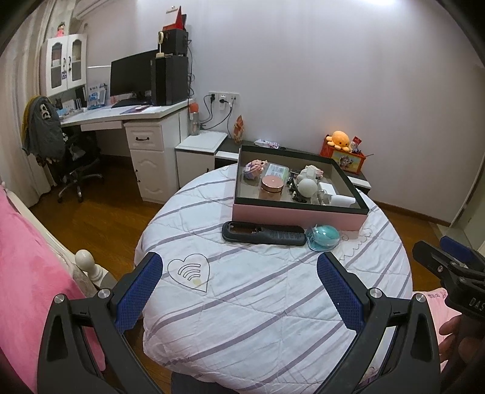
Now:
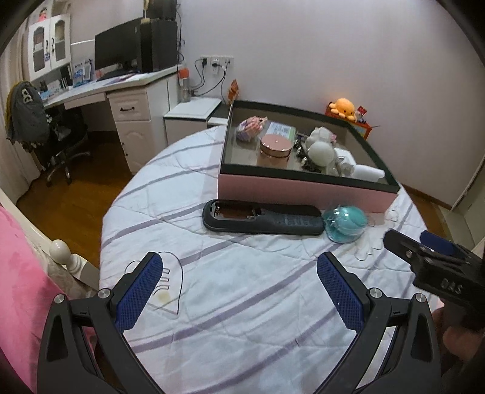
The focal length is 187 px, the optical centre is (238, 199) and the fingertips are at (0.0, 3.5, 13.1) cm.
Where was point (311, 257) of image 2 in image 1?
[295, 260]
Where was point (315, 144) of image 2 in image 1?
[303, 180]
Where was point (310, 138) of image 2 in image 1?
[299, 175]
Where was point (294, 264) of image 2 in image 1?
[283, 263]
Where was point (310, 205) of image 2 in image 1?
[296, 225]
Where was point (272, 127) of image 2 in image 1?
[271, 168]
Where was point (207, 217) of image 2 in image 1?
[225, 232]
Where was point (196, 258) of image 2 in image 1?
[218, 258]
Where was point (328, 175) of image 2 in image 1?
[311, 204]
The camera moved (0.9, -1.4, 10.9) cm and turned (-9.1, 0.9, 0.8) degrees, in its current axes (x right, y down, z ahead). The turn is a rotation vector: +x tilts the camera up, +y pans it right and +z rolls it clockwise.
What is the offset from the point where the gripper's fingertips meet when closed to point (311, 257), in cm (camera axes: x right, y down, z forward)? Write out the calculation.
Same point in image 1: (295, 260)
Lens distortion: small
Corrected for the turn = (295, 260) rotated by (9.1, -0.9, -0.8) degrees = (290, 228)
Shift in y = 228 - 257 = -29 px
Pixels from centre = 228 - 199 = 29 px
Depth = (focal length * move down - pixels from centre * move ahead) / shift = (187 * (-1.4) - 29 * 10.9) / (-29) = (-261.8 - 316.1) / (-29) = -577.9 / (-29) = 19.9 cm
Right of the camera: about 8.6 cm
Down from the camera: about 6.8 cm
From the fingertips = (right, down, depth) - fingertips = (8.6, 6.8, 19.9) - (0.0, 3.5, 13.1) = (8.6, 3.3, 6.8) cm
Would the fingertips close on that exact spot? no
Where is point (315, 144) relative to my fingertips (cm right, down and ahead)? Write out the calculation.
Same point in image 1: (303, 180)
Lens distortion: too large to triangulate
Estimated depth: about 29.4 cm
Right of the camera: about 13.3 cm
Down from the camera: about -9.6 cm
From the fingertips = (right, down, depth) - fingertips = (13.3, -9.6, 29.4) - (0.0, 3.5, 13.1) = (13.3, -13.1, 16.3) cm
Would the fingertips close on that exact spot? no
